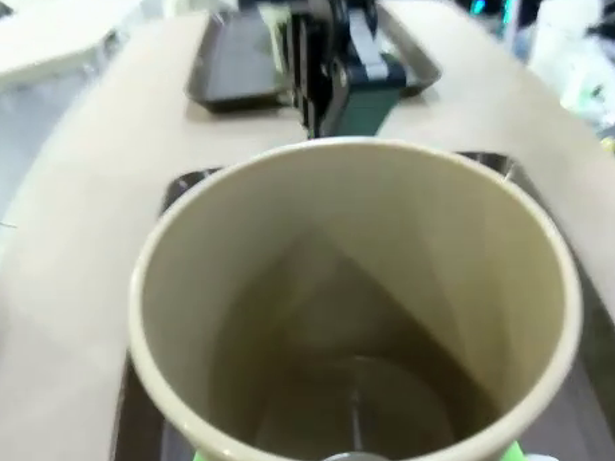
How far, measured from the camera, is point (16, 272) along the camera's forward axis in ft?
1.144

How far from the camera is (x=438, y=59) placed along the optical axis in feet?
2.049

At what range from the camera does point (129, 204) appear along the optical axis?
1.331ft

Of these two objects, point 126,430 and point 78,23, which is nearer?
point 126,430

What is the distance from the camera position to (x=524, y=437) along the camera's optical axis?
227mm

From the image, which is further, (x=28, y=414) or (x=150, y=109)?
(x=150, y=109)

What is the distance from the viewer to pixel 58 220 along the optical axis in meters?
0.396

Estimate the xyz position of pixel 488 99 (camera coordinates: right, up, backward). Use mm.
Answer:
(208, 155, -527)

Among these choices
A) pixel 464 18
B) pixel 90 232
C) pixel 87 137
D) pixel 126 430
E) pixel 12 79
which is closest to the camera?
pixel 126 430

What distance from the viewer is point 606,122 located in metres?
0.753

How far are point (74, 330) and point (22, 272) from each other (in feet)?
0.302

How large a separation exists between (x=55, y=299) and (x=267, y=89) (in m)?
0.340

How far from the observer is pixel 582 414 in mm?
232

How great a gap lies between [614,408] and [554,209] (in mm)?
191

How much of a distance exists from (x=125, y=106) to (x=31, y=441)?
1.391 feet

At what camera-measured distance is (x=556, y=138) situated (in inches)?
18.21

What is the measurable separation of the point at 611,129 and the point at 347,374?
0.731m

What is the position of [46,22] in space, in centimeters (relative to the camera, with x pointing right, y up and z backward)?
(-70.2, 56.7, -109.6)

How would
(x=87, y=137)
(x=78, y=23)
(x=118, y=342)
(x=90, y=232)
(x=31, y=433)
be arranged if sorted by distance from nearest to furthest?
(x=31, y=433)
(x=118, y=342)
(x=90, y=232)
(x=87, y=137)
(x=78, y=23)

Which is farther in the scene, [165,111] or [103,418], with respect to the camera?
[165,111]

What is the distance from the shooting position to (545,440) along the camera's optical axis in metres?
0.224

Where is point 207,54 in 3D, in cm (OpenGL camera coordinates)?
(-14.0, 24.4, -63.7)

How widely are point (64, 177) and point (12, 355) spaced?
0.705ft
